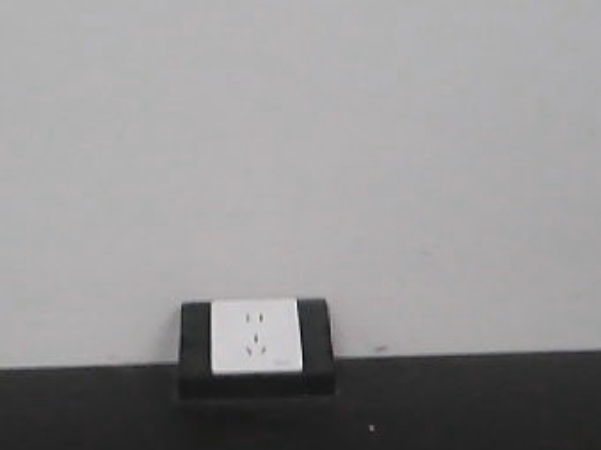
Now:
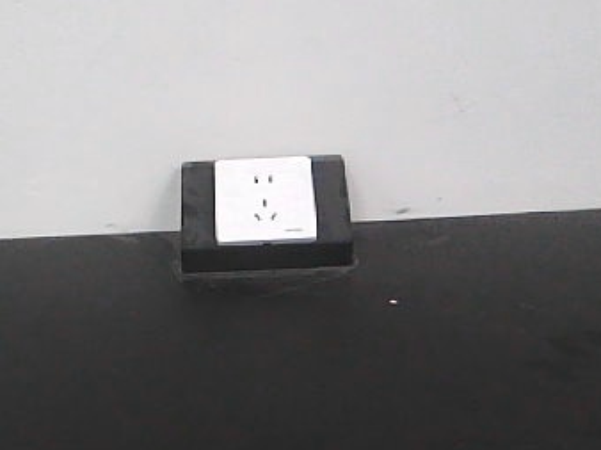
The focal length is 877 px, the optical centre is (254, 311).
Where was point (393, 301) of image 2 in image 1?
[372, 427]
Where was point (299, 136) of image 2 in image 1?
[285, 279]
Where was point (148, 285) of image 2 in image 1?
[147, 410]
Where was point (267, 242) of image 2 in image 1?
[258, 374]
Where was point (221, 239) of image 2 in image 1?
[215, 370]
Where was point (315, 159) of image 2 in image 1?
[301, 301]
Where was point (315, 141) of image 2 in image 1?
[300, 284]
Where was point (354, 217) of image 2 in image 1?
[337, 353]
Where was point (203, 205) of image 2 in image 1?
[200, 340]
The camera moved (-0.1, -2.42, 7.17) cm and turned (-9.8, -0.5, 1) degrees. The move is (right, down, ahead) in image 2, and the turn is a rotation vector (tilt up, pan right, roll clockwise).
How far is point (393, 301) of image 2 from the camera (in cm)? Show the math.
Match in image 1: (372, 427)
Lens distortion: small
Without the rotation = (372, 427) rotated by (9.8, 0.5, -1) degrees = (380, 274)
Disparity in y = 274 − 301 = -27 px
Pixels from centre = 274 − 311 = -37 px
Depth = (focal length × move down − pixels from centre × move ahead) ÷ disparity = (877 × (-2.42) − (-37) × 7.17) ÷ (-27) = (-2122.34 − (-265.29)) ÷ (-27) = -1857.05 ÷ (-27) = 68.8 cm
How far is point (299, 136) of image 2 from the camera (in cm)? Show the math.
Match in image 1: (285, 279)
Lens distortion: small
Without the rotation = (285, 279) rotated by (9.8, 0.5, -1) degrees = (292, 126)
Disparity in y = 126 − 136 = -10 px
Pixels from centre = 126 − 311 = -185 px
Depth = (focal length × move down − pixels from centre × move ahead) ÷ disparity = (877 × (-2.42) − (-185) × 7.17) ÷ (-10) = (-2122.34 − (-1326.45)) ÷ (-10) = -795.89 ÷ (-10) = 79.6 cm
